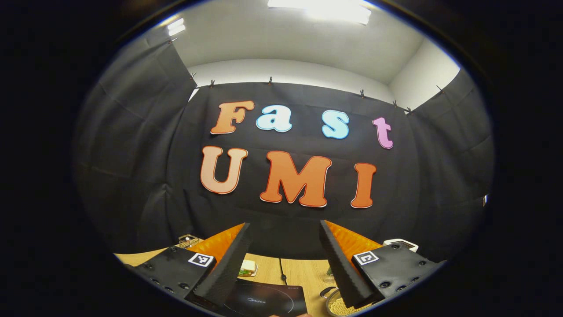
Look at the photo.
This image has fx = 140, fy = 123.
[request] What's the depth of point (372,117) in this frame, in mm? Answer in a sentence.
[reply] Point (372,117) lies at roughly 822 millimetres from the camera.
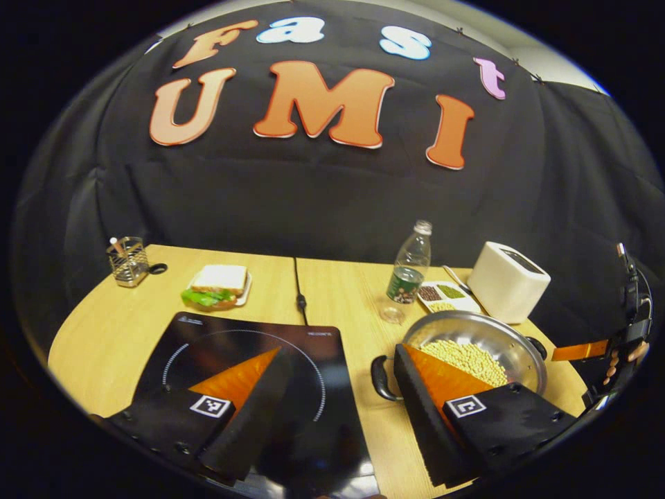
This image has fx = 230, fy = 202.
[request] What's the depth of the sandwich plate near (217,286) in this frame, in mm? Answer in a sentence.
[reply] The sandwich plate near (217,286) lies at roughly 407 millimetres from the camera.
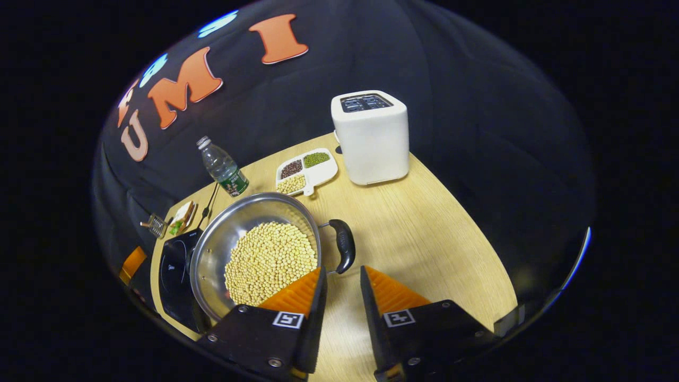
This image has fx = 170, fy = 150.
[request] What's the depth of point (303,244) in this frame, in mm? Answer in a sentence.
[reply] Point (303,244) lies at roughly 249 millimetres from the camera.
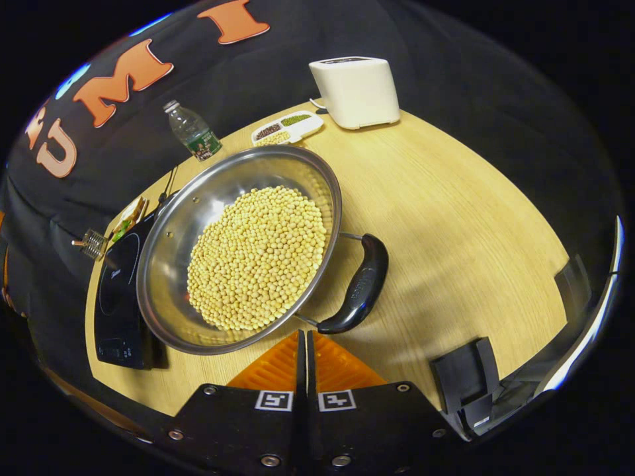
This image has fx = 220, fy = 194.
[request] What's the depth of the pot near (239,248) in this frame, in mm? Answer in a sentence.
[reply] The pot near (239,248) lies at roughly 228 millimetres from the camera.
